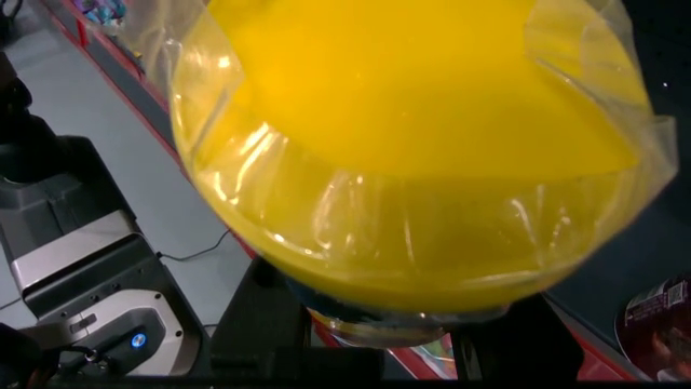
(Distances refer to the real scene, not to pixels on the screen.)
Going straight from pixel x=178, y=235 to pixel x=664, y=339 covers 140.8 cm.
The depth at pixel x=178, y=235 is 135.3 cm.
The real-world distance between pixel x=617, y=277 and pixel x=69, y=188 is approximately 66.7 cm.
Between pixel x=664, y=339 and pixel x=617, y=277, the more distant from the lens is pixel x=617, y=277.
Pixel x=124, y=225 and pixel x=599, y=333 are 54.4 cm apart.
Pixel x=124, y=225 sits 49.6 cm from the camera.
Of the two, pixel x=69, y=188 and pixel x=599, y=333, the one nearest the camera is pixel x=599, y=333.
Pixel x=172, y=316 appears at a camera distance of 43.9 cm.
